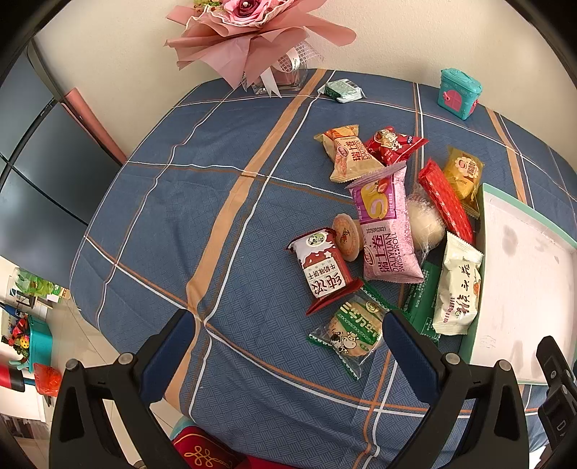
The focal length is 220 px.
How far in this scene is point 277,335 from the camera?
0.208m

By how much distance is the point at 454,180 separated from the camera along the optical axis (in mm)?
196

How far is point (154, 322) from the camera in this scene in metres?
0.242

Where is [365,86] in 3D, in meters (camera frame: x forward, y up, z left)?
(0.351, 0.339, -0.163)

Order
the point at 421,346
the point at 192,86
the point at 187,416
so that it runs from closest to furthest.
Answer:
1. the point at 421,346
2. the point at 187,416
3. the point at 192,86

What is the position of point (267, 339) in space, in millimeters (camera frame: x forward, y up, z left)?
(208, -92, 20)

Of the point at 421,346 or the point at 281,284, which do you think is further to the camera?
the point at 281,284

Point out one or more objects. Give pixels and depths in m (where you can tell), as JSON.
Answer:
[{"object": "green cow biscuit", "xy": [352, 330], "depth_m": 0.179}, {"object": "small green packet", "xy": [343, 90], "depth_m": 0.317}, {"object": "white cracker pack", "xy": [458, 285], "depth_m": 0.148}, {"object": "pink Swiss roll pack", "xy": [388, 231], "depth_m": 0.165}, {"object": "red milk-biscuit pack", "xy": [323, 271], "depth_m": 0.204}, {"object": "glass vase", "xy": [294, 80]}]

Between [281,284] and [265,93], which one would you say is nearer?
[281,284]

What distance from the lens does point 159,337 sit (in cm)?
7.5

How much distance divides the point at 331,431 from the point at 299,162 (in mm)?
325

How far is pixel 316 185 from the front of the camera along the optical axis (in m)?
0.271

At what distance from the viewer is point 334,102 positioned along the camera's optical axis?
33.5 cm

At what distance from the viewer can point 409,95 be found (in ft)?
1.047

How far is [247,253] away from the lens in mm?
252

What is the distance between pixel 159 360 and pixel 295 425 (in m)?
0.172

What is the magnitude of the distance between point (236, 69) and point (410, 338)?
0.416 m

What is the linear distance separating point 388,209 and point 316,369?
0.515 feet
